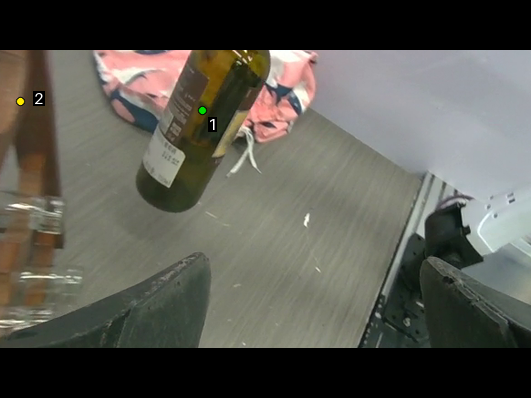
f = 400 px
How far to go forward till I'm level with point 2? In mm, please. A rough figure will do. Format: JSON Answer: {"value_mm": 137}
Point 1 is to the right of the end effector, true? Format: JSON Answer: {"value": false}
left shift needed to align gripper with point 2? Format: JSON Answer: {"value": true}
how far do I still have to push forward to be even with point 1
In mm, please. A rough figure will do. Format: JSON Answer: {"value_mm": 226}
